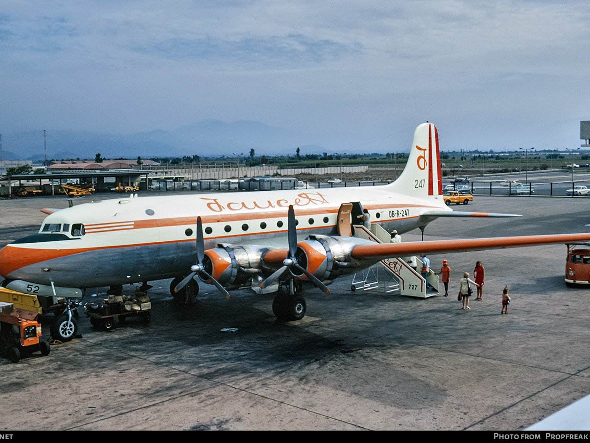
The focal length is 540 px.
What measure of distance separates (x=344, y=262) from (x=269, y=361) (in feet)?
15.3

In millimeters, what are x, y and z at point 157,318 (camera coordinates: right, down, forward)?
(-5098, 3581, 19870)

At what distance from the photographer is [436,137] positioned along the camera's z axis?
96.9ft

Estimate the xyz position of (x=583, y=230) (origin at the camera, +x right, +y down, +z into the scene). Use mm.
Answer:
(20733, 653, 38678)

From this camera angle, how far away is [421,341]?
16.3 metres

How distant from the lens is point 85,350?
52.9 ft

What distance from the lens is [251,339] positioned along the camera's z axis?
1687 cm

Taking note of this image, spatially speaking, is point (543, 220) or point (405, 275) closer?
point (405, 275)

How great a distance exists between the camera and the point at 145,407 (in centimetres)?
1178

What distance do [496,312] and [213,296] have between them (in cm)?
1143

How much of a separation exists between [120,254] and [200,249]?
3.04 m

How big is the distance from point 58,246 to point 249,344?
7088mm

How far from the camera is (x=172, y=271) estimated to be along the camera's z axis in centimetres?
2006

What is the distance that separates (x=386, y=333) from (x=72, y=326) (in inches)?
396

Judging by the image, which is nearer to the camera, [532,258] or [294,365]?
[294,365]

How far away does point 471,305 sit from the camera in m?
20.4

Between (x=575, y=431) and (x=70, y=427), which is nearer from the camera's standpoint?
(x=575, y=431)

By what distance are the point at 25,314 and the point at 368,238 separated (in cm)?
1346

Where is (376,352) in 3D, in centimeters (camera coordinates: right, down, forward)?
(234, 372, 1534)

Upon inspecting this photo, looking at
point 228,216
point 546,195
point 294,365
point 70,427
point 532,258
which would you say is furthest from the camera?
point 546,195

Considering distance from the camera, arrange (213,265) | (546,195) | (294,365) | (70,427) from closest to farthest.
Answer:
(70,427), (294,365), (213,265), (546,195)

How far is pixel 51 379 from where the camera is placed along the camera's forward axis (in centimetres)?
1376

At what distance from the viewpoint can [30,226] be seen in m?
48.2
